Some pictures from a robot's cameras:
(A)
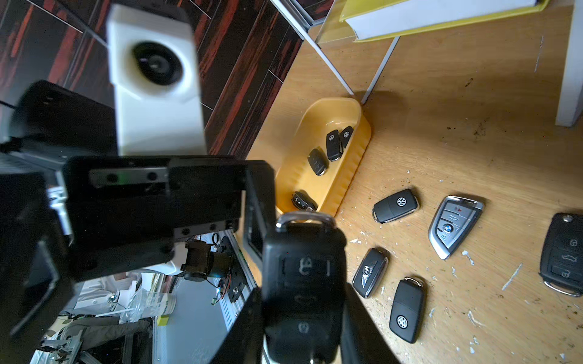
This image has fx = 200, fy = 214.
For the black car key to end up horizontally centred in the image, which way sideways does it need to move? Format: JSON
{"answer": "left"}

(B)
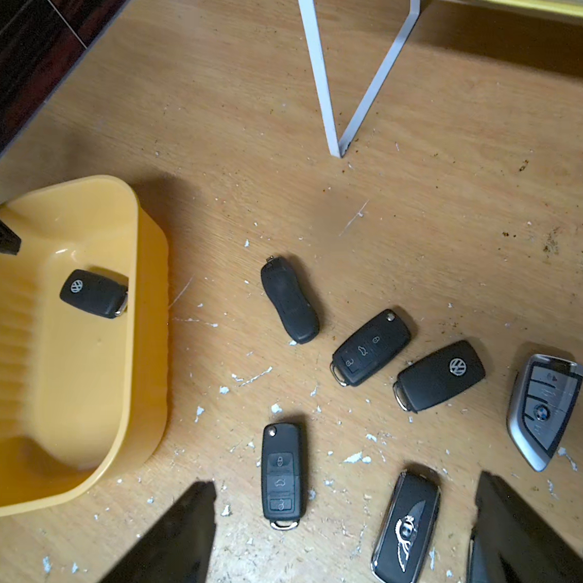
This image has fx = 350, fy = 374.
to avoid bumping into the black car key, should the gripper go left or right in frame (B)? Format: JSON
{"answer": "left"}

